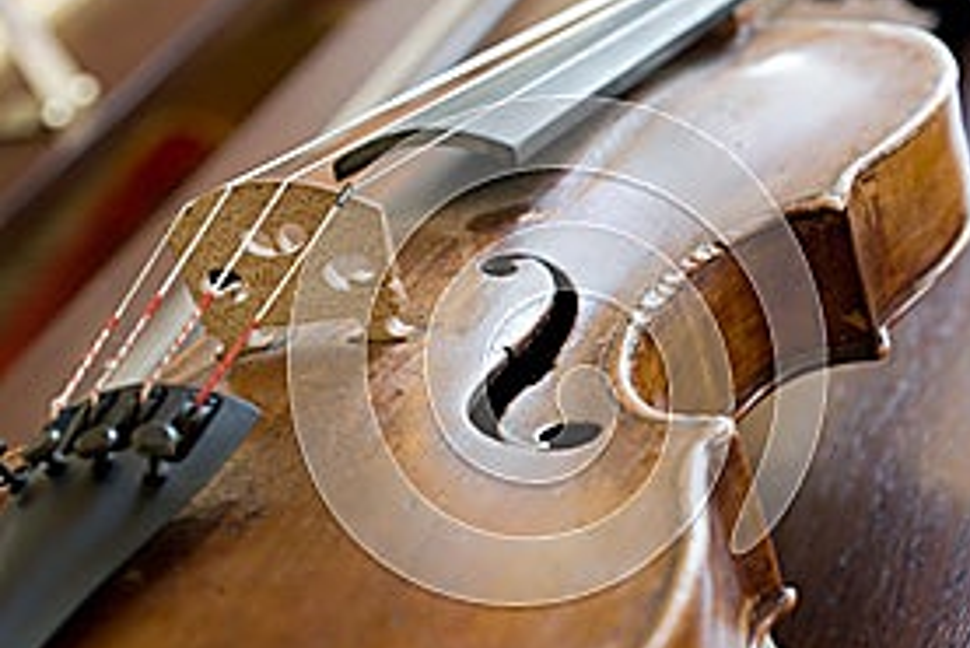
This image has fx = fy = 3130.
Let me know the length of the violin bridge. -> 45mm
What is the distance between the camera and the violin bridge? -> 605mm
